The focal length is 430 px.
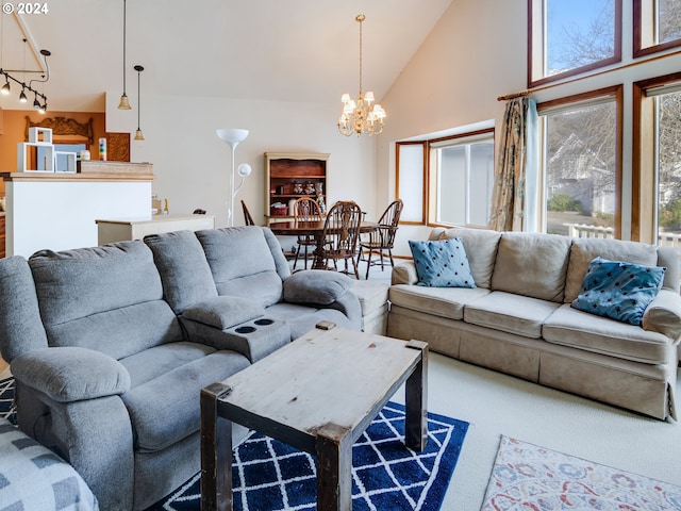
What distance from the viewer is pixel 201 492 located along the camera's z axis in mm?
1538

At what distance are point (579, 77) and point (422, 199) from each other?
10.6 ft

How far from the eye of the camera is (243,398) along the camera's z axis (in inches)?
59.2

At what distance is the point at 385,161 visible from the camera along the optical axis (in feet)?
23.8

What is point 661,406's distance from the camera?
2.26m

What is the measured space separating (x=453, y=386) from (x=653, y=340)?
1.11 metres

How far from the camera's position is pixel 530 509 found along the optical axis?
1.64 metres

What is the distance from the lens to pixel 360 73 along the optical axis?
675 cm

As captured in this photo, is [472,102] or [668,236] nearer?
[668,236]

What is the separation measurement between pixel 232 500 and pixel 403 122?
617cm

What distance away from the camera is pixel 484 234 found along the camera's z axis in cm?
360

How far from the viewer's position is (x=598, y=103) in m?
4.00

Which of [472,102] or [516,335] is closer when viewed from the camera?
[516,335]

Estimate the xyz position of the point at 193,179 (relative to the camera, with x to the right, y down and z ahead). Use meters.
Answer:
(-2.35, -1.22, 6.80)

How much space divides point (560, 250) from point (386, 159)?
444 cm

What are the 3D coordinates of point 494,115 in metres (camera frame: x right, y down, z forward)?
(1.84, -1.68, 5.11)

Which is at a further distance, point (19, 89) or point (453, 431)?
point (19, 89)

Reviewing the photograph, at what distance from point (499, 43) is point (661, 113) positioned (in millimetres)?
2099

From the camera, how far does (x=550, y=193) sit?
465cm

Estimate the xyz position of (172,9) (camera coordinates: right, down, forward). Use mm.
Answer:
(-2077, -3053, 5277)

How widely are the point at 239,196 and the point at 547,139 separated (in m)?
4.53

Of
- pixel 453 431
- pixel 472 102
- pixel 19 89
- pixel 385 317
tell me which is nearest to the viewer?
pixel 453 431

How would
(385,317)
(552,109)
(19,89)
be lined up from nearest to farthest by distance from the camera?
(385,317), (552,109), (19,89)
